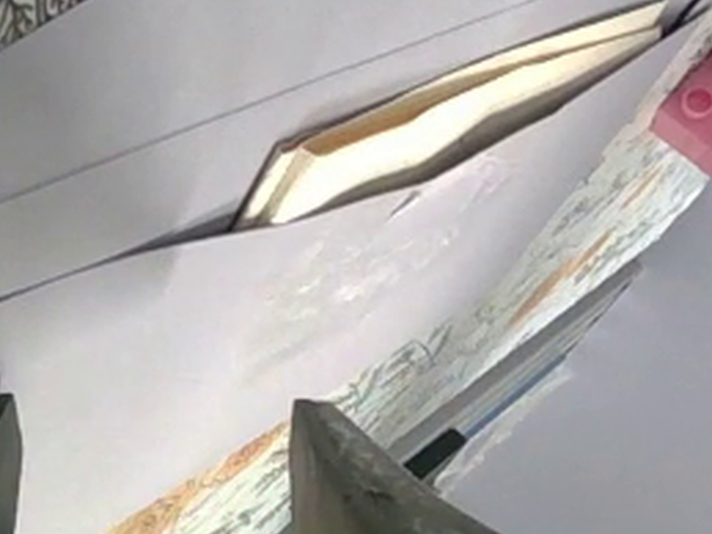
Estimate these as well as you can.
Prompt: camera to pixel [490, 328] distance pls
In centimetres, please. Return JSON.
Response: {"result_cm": 44.8}

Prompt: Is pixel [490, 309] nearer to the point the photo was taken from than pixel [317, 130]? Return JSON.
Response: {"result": false}

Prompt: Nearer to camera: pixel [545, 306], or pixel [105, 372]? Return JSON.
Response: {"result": "pixel [105, 372]"}

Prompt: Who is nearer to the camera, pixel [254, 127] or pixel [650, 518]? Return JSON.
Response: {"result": "pixel [254, 127]"}

